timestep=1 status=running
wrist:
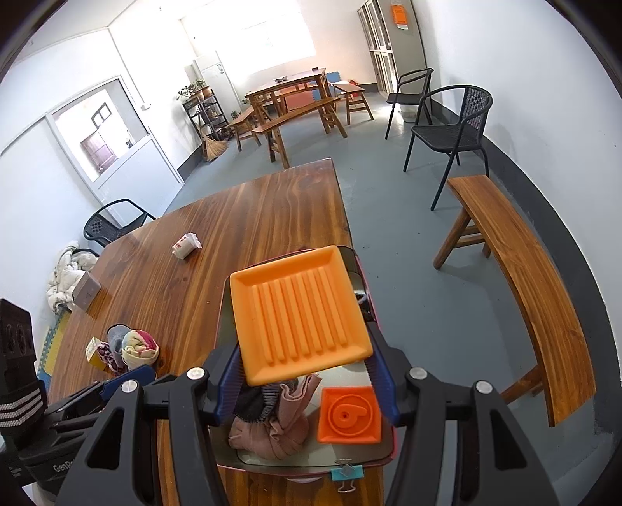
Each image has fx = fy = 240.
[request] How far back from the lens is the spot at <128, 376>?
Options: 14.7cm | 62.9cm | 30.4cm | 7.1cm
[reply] 14.7cm
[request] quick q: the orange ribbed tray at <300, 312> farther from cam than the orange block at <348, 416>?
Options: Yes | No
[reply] No
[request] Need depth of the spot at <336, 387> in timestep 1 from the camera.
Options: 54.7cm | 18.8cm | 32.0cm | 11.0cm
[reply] 18.8cm
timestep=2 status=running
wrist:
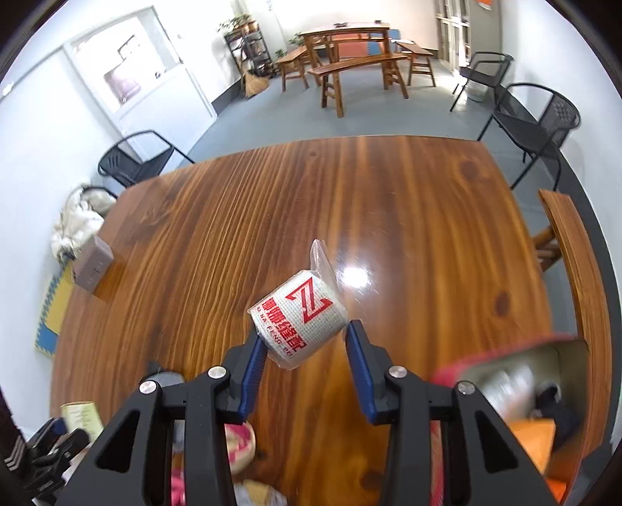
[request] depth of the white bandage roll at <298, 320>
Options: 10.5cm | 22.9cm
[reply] 10.5cm
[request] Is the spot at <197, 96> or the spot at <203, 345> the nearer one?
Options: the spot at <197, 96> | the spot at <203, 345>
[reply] the spot at <203, 345>
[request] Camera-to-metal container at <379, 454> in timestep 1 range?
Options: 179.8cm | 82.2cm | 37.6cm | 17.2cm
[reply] 17.2cm
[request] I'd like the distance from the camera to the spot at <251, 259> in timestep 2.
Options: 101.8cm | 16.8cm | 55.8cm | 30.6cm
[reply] 30.6cm
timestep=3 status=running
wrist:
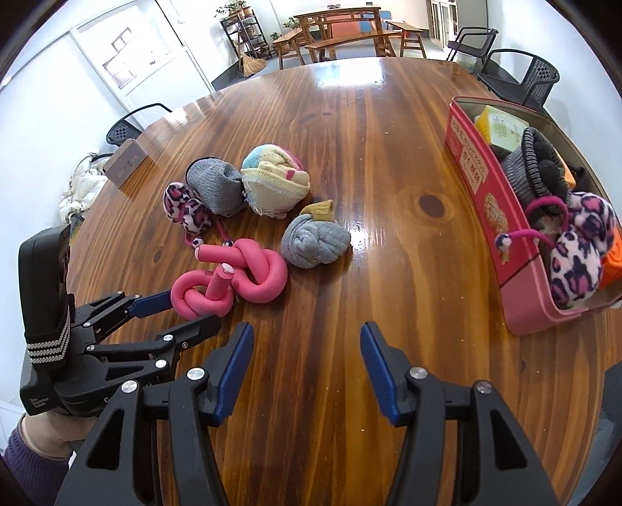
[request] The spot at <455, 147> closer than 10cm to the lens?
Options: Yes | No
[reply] No
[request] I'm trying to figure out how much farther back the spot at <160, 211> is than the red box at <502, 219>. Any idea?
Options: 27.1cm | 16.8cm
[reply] 16.8cm
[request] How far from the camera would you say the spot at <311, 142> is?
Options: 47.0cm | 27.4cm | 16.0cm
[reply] 27.4cm
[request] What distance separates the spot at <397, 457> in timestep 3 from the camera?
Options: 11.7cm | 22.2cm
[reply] 11.7cm
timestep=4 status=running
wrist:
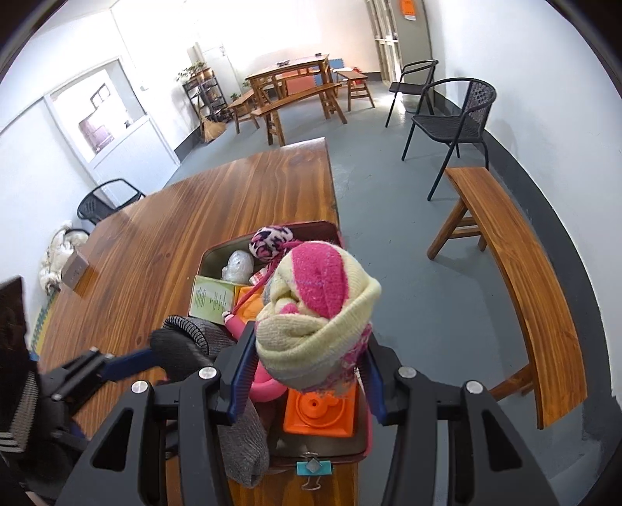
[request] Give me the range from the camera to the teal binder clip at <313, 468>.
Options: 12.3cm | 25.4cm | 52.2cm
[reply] 12.3cm
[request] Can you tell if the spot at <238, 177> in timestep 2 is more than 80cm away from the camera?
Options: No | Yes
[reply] No
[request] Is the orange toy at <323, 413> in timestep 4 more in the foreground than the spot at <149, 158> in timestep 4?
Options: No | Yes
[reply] Yes
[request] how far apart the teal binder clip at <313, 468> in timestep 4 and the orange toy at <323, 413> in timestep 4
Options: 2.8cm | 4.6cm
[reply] 4.6cm
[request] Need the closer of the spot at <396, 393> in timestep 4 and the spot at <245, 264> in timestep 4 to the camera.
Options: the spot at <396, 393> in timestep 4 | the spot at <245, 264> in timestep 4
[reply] the spot at <396, 393> in timestep 4
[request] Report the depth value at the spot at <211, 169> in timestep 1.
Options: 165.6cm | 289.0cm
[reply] 289.0cm
